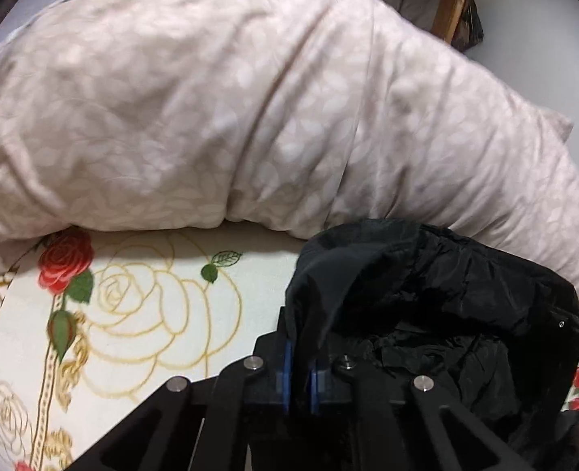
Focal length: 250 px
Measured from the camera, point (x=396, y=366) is 0.167 metres away.
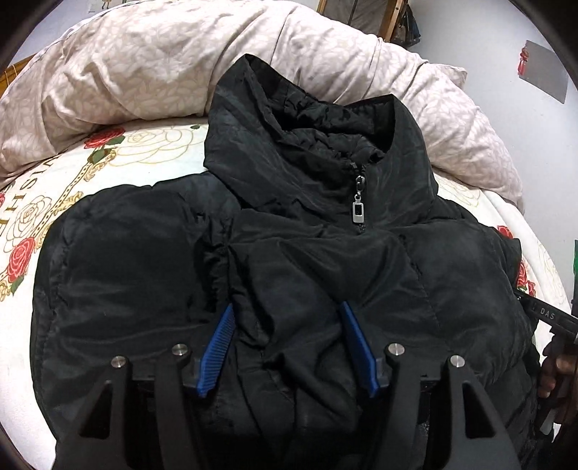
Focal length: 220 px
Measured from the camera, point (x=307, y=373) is 0.080 metres away.
